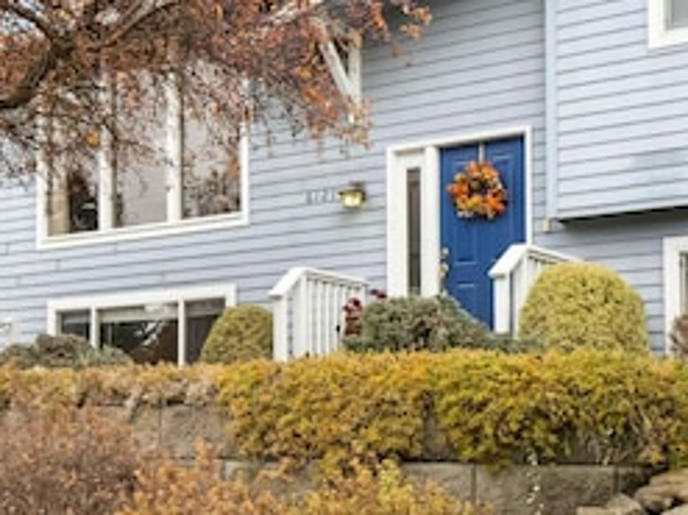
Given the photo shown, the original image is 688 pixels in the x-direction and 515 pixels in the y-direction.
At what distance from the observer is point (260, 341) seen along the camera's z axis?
38.8ft

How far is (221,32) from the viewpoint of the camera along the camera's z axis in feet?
31.6

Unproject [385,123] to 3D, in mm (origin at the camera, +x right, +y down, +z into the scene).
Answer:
(360, -1176, 12490)

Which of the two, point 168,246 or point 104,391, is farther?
point 168,246

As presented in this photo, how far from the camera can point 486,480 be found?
5.58m

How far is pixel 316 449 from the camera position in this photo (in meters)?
5.84

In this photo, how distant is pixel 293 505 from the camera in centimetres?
483

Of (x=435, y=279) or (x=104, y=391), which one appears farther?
(x=435, y=279)

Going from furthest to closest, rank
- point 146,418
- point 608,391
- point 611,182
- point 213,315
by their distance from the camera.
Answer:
point 213,315 → point 611,182 → point 146,418 → point 608,391

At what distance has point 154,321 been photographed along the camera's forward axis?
45.2 ft

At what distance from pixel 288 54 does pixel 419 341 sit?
3491 millimetres

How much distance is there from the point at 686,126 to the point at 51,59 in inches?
185

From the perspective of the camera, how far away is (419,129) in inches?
484

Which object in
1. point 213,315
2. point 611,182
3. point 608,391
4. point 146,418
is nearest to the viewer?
point 608,391

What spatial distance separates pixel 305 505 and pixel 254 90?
6495mm

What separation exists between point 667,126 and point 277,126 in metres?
3.87

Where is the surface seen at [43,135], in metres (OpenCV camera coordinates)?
(-2.66, -1.08, 12.32)

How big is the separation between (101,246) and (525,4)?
5.01 m

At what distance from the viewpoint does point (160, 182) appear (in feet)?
46.1

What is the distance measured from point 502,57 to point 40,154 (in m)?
4.19

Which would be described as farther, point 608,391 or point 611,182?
point 611,182

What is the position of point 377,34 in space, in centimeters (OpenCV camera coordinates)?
(28, -196, 1248)

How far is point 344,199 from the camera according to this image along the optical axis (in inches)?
491
